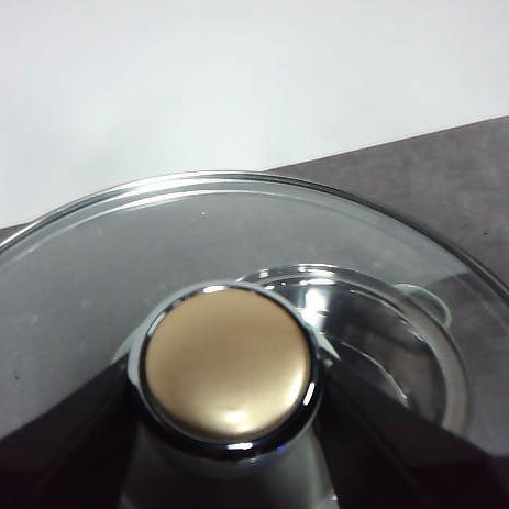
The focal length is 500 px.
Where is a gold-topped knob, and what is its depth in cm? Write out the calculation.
Pixel: (229, 354)
Opposite edges: (144, 364), (310, 364)
Size in the image = 310 - 144 = 166 px
Actual size ~ 3.4 cm
Distance from the camera = focal length * actual size / size in the image = 500 * 3.4 / 166 = 10.2 cm
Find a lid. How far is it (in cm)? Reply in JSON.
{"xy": [37, 318], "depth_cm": 62.1}
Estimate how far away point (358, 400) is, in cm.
9.9
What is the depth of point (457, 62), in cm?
89.2
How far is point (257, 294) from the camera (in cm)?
11.4
